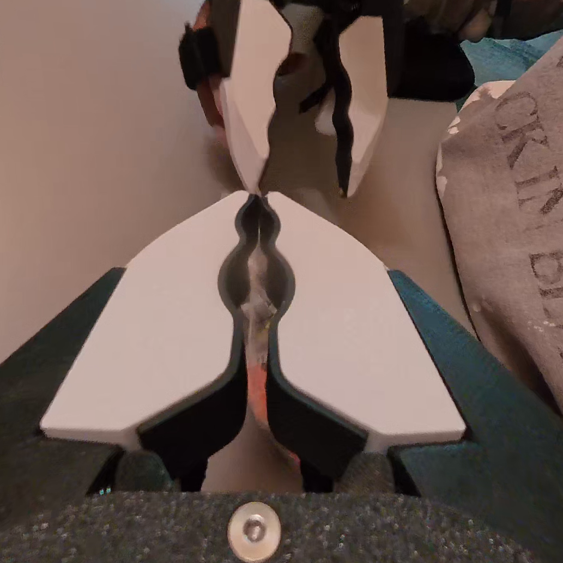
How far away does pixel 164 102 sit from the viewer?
0.29 m

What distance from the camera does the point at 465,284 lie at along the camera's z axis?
1.058ft

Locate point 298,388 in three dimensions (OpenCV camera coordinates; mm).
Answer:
(3, 16, 72)

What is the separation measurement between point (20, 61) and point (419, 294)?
0.936 feet

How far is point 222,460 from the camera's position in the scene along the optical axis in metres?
0.22

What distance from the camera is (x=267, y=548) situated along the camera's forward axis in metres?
0.06

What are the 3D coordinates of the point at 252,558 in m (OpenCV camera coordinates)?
(-0.004, 0.030, 0.053)

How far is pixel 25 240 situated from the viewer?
8.60 inches

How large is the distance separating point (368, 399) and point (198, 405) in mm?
26

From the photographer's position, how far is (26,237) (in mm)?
219

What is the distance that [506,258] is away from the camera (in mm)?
298

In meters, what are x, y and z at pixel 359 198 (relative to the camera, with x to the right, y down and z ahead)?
(0.058, -0.065, 0.328)

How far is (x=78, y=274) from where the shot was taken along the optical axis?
223 mm

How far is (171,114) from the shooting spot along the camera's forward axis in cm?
28.5
